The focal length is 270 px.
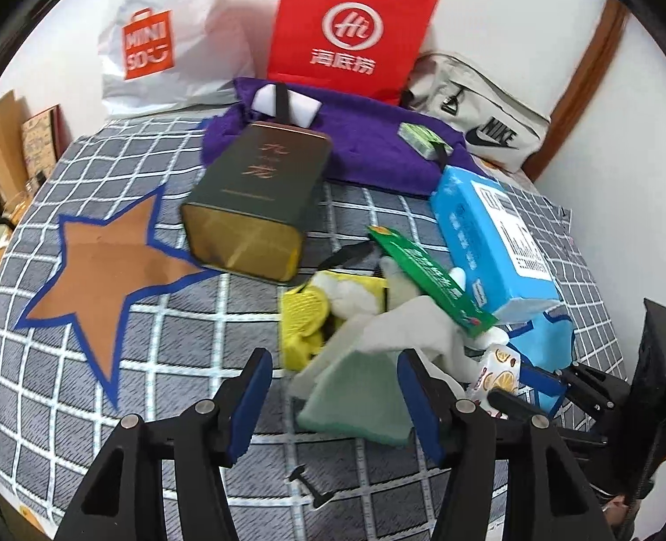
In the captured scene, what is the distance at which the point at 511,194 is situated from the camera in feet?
1.33

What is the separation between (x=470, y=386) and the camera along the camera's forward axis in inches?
6.61

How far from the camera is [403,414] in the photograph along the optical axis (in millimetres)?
132

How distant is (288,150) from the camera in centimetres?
18.2

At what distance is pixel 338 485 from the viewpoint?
0.396ft

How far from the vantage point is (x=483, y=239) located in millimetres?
202

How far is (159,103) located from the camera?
278mm

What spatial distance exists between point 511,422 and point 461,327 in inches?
4.08

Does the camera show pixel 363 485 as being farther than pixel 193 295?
No

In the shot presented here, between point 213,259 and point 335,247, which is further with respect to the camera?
point 335,247

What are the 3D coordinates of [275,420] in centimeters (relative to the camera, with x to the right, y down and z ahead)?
(-3.3, 8.5, 13.5)

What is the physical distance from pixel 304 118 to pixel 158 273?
10.15 inches

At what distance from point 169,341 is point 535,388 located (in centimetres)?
28.0

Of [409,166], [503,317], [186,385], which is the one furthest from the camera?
[409,166]

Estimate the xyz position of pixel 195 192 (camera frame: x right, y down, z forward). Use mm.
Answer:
(-82, -47, 141)

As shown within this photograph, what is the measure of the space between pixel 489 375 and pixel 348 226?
171 mm

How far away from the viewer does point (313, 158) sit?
0.608 feet

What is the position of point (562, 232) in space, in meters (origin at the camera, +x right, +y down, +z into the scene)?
(0.474, -0.088, 0.405)

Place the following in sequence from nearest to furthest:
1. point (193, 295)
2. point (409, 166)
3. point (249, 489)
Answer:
point (249, 489)
point (193, 295)
point (409, 166)

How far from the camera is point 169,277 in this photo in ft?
0.56

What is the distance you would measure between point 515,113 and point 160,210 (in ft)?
1.99

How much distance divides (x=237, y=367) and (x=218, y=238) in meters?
0.08

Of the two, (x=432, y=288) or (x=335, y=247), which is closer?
(x=432, y=288)
